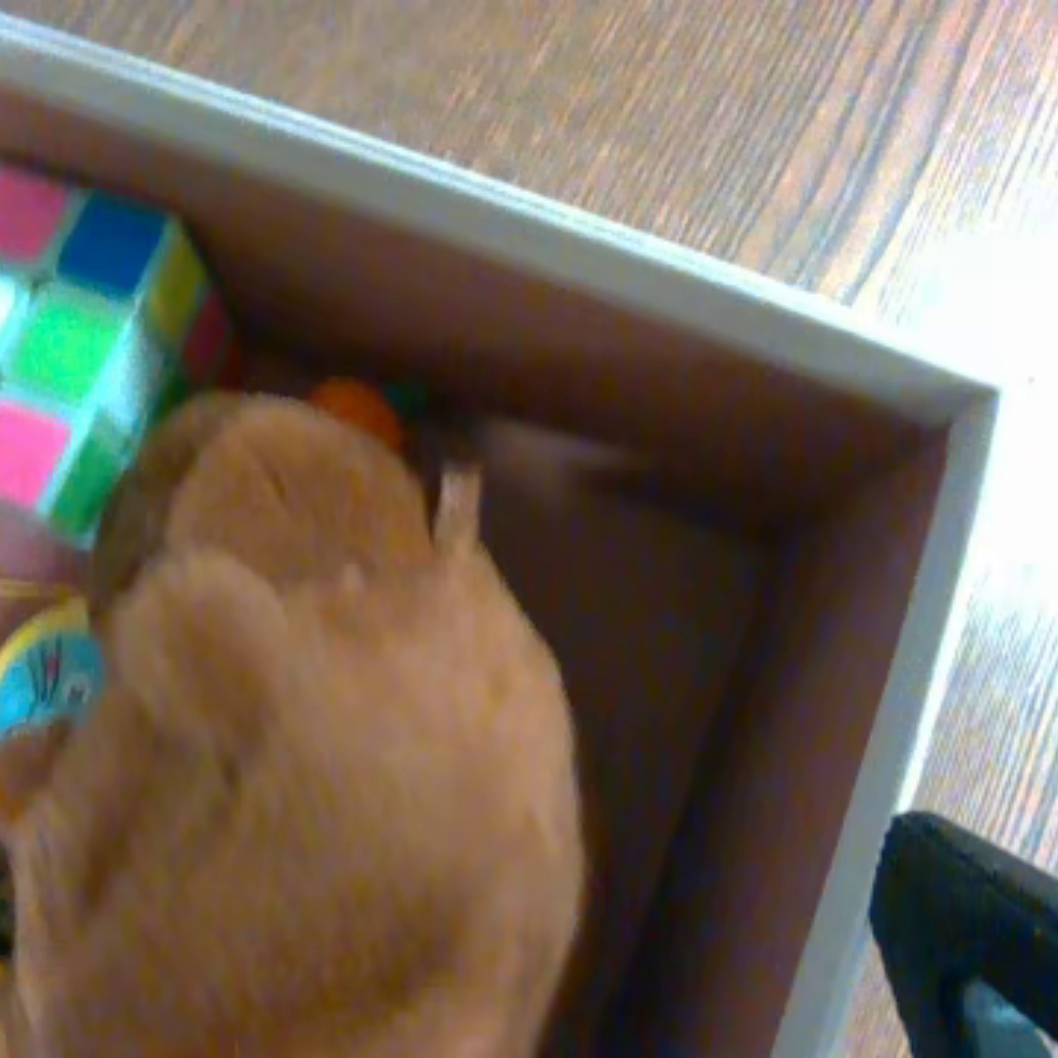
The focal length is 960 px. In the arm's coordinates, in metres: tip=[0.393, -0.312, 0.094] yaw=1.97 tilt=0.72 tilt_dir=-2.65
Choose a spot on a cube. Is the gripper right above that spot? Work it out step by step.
Cube: at (7, 333)
Going straight down, the gripper lands at: (433, 858)
Gap right in the picture ≈ -0.072 m
Gap up in the picture ≈ 0.078 m
Picture right, in the arm's axes = (cos(yaw), sin(yaw)) = (cos(1.97), sin(1.97)) = (-0.389, 0.921)
Picture up, in the arm's axes = (-sin(yaw), cos(yaw)) = (-0.921, -0.389)
Move = gap right · picture right + gap up · picture up = -0.072 · (-0.389, 0.921) + 0.078 · (-0.921, -0.389) = (-0.044, -0.097) m
Target = tip + move = (0.393, -0.312) + (-0.044, -0.097) = (0.349, -0.409) m
Length of the move = √((-0.044)² + (-0.097)²) = 0.107 m
Lined up (within 0.02 m)? 0.107 ≥ 0.02, so no
